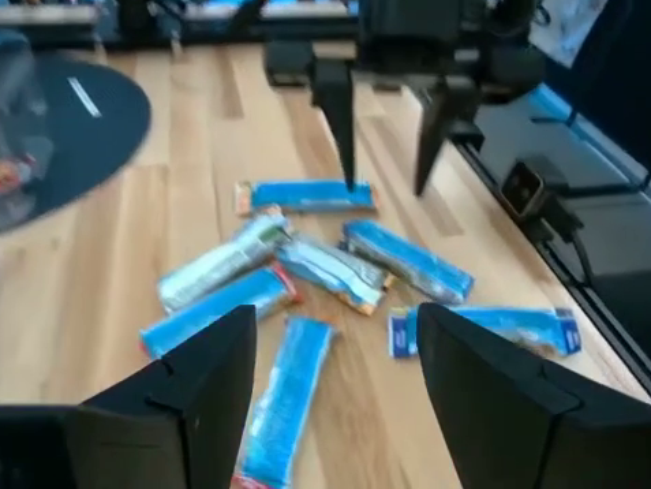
Input: Find the distance between the point at [30, 130] and the camera.
Output: approximately 39.4 cm
Input: Depth to the point at [255, 155], please.
Output: approximately 47.5 cm
Input: The point at [347, 257] is how far from the camera?
Output: approximately 35.5 cm
Input: What's the camera-distance offset of the point at [614, 114] beyond the point at [258, 34]?
Output: approximately 148.6 cm
Input: From the camera, how far is the point at [149, 165]?
Output: approximately 44.5 cm
Input: Quick one: depth of the point at [576, 103]?
Output: approximately 236.3 cm
